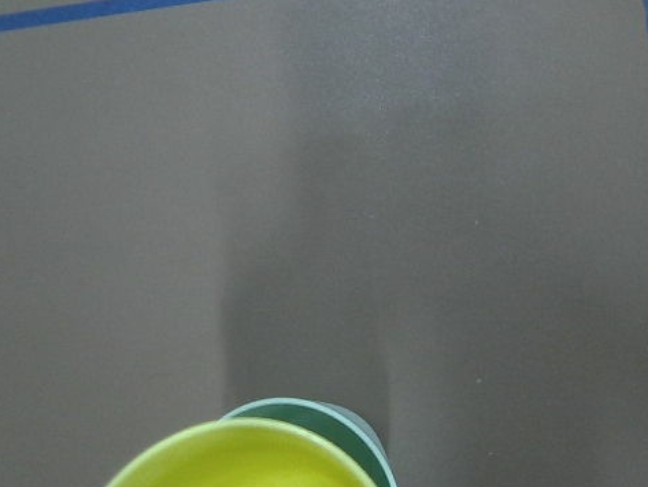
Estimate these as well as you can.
Q1. Distance of point x=513, y=439 from the lens, in centimeters?
A1. approximately 28.4 cm

Q2. distance point x=4, y=284 and point x=28, y=414
I need it in centimeters.
A2. approximately 6.8 cm

Q3. Please tell me the depth of point x=422, y=394 as seen from the camera. I need it in centimeters.
A3. approximately 29.4 cm

Q4. Can you tell how far point x=4, y=284 is from the camera, in centimeters?
A4. approximately 33.6 cm

Q5. Need depth of point x=344, y=51 from the camera. I need it in centimeters.
A5. approximately 32.5 cm

